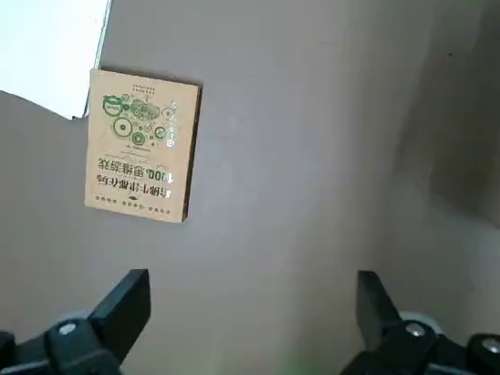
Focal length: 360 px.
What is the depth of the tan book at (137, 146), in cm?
59.9
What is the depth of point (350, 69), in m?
0.541
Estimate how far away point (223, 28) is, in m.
0.540
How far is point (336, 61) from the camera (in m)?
0.540
